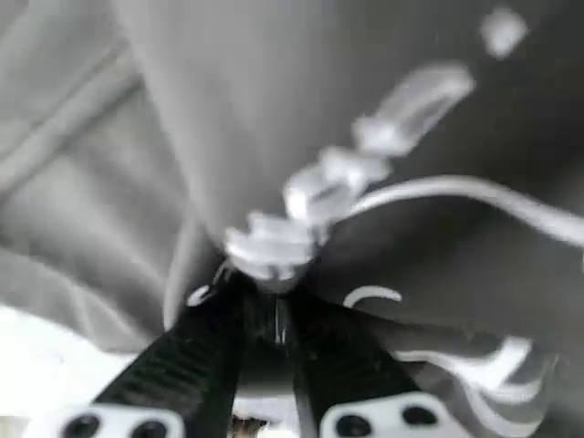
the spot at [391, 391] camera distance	8.0 centimetres
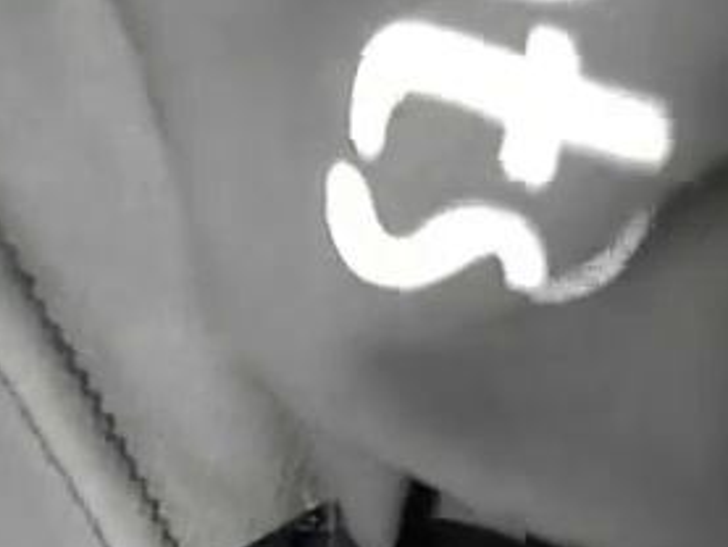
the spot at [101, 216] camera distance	13.0 centimetres
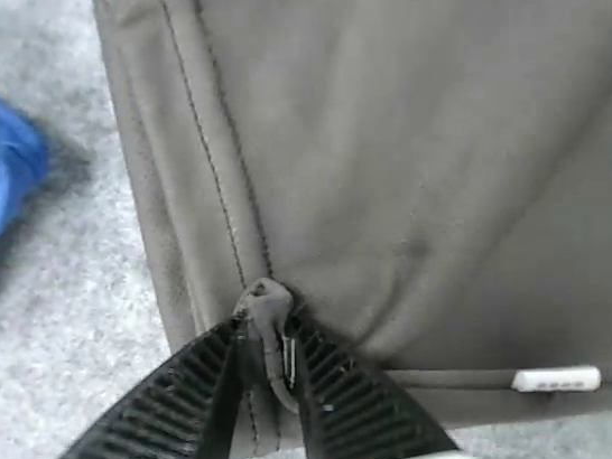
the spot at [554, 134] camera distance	11.6 centimetres
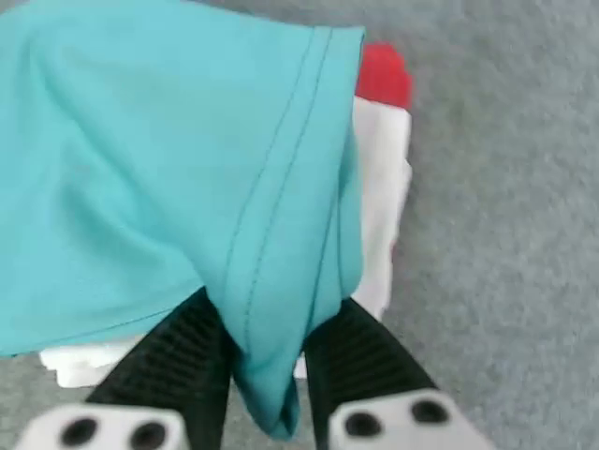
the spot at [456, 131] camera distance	25.4 centimetres
